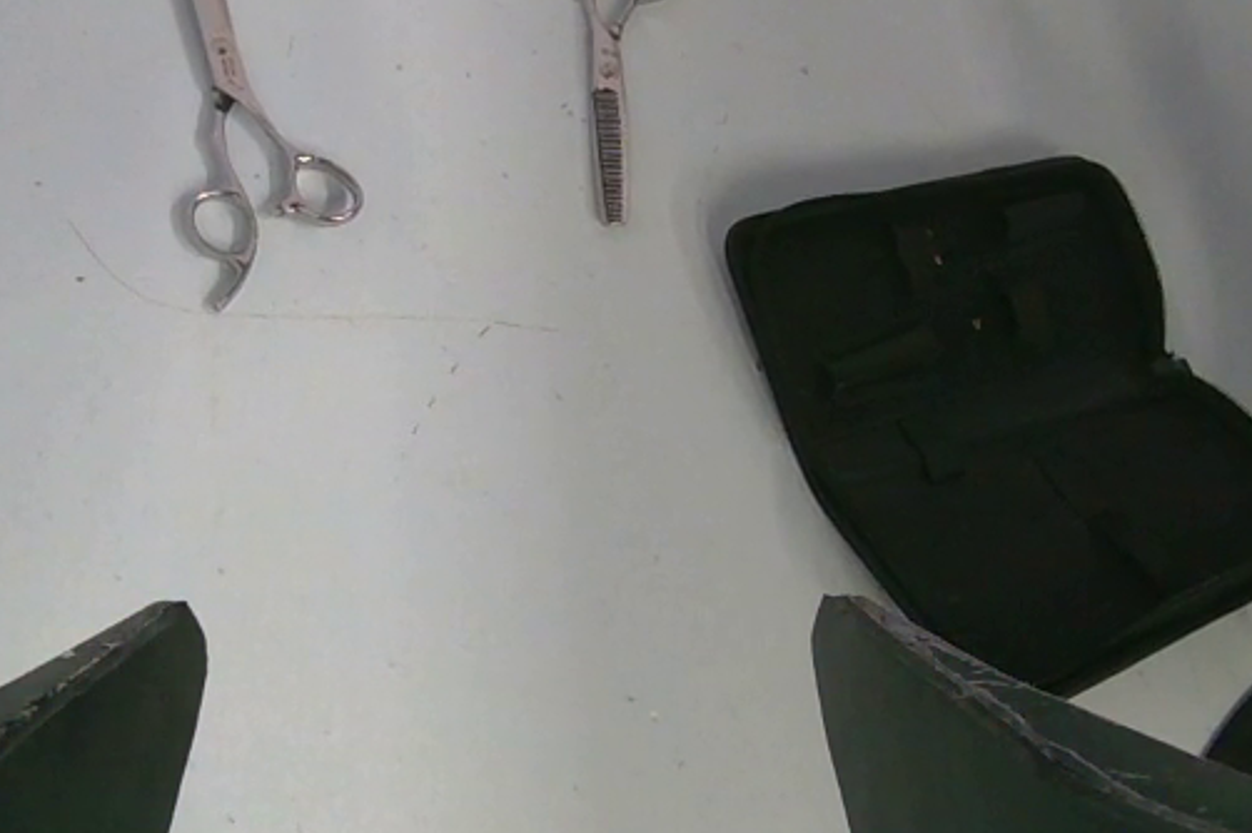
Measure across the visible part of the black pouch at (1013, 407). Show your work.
True size ≈ 20.5 cm
Edges: (868, 195), (1172, 639)
Apparent size = √((1172 - 868)² + (639 - 195)²) = 538 px
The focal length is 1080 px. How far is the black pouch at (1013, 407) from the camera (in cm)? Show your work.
Distance = focal length · true size / apparent size = 1080 · 20.5 / 538 = 41.2 cm
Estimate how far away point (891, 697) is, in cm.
12.0
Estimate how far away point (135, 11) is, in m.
0.37
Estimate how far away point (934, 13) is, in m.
0.52
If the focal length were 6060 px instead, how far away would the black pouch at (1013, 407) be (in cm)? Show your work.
Distance = focal length · true size / apparent size = 6060 · 20.5 / 538 = 230.9 cm
